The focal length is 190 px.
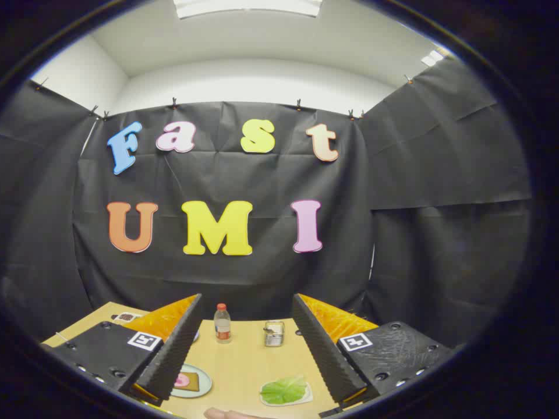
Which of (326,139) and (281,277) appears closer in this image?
(281,277)

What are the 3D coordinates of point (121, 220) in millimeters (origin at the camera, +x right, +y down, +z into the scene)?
(-832, 63, 737)

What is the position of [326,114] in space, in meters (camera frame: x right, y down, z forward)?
(0.326, -0.696, 1.042)

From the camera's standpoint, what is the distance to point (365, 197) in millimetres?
1005

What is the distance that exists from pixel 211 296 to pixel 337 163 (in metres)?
1.073

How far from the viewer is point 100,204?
685 mm

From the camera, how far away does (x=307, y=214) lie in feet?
3.159

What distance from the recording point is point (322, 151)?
1.009 metres

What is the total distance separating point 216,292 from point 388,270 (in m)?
0.918

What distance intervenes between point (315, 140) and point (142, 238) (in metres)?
1.141

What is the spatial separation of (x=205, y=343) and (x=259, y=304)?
0.402m

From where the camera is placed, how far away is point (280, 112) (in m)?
1.012

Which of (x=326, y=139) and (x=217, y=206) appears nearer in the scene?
(x=217, y=206)

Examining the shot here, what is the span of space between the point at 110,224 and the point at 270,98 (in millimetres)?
1306

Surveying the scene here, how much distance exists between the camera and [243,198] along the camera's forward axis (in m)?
0.919

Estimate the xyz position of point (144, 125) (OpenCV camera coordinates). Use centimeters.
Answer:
(-80.5, -60.9, 81.4)

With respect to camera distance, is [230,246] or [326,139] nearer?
[230,246]

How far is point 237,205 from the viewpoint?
90.8 centimetres

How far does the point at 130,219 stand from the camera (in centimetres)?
75.6

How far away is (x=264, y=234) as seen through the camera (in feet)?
3.017

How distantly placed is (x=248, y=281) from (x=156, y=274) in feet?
1.600
